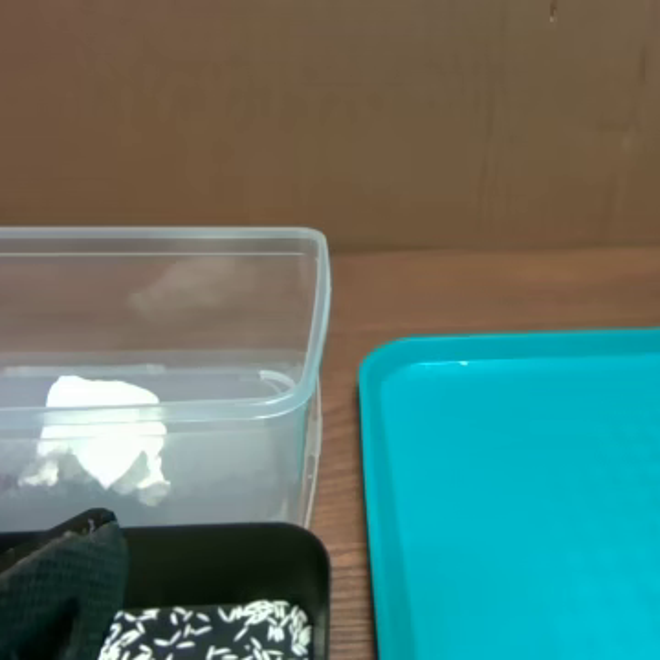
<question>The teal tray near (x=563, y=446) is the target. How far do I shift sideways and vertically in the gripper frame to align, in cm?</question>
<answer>You'd move 9.2 cm to the right and 15.1 cm down.</answer>
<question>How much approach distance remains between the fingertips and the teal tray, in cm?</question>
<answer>22.5 cm ahead.</answer>
